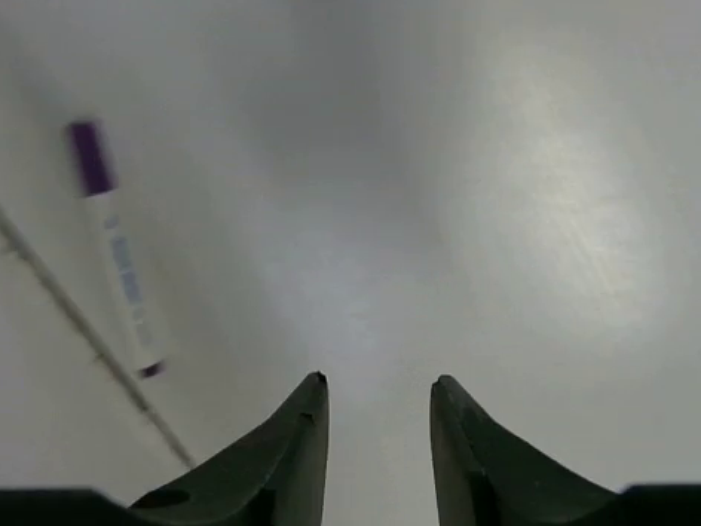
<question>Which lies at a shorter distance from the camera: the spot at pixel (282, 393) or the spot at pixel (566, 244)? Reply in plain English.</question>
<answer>I'd say the spot at pixel (566, 244).</answer>
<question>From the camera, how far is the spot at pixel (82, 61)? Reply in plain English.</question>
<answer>The depth is 25.3 cm.</answer>
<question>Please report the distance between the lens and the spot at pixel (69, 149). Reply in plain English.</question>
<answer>The spot at pixel (69, 149) sits about 26.7 cm away.</answer>
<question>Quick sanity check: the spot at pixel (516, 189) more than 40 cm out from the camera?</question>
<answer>no</answer>
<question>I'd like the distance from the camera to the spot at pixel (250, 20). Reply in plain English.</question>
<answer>23.7 cm from the camera.</answer>
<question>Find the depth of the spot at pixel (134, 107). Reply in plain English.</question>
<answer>The spot at pixel (134, 107) sits about 25.6 cm away.</answer>
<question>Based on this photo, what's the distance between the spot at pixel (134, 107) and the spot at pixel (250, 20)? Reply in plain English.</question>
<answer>That's roughly 6.3 cm.</answer>
